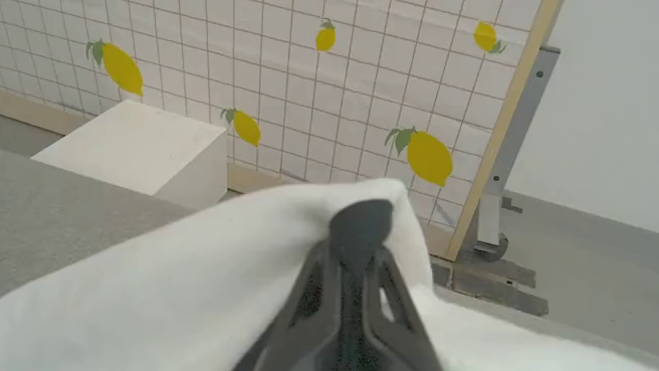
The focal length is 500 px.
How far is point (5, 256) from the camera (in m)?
0.331
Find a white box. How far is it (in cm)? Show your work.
Position in the image: (142, 148)
Edge pixels: (79, 128), (226, 174)
Size in pixels = sqrt((226 - 79)^2 + (174 - 128)^2) = 154 px
Real size: about 26.8 cm
Depth = focal length * real size / size in pixels = 500 * 26.8 / 154 = 87.0 cm
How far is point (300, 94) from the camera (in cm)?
83.2
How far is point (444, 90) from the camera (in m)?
0.747
